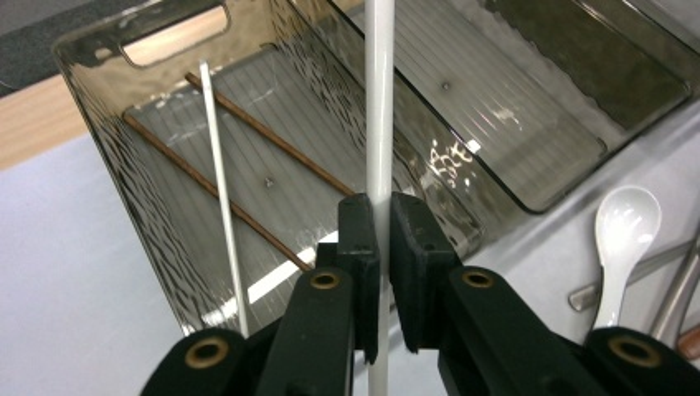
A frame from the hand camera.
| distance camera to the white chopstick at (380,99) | 86 mm |
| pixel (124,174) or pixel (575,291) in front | Pixel (124,174) |
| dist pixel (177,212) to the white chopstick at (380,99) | 232 mm |
